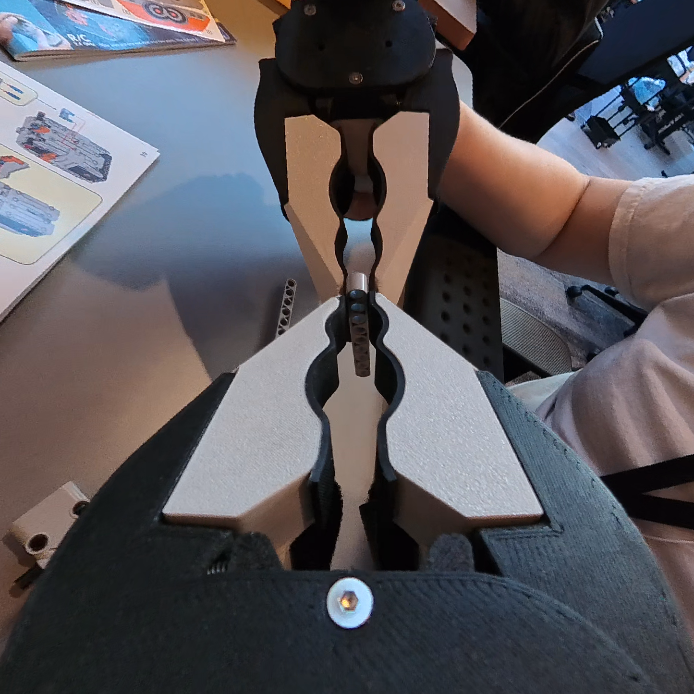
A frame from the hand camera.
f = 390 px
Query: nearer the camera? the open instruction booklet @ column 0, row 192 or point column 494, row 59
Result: It looks like the open instruction booklet @ column 0, row 192 is nearer.
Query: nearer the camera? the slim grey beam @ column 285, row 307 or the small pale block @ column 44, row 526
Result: It looks like the small pale block is nearer.
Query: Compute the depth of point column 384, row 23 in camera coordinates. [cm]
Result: About 16.9 cm from the camera.
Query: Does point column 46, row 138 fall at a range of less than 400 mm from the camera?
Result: yes
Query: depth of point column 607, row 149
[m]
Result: 3.497 m or so.
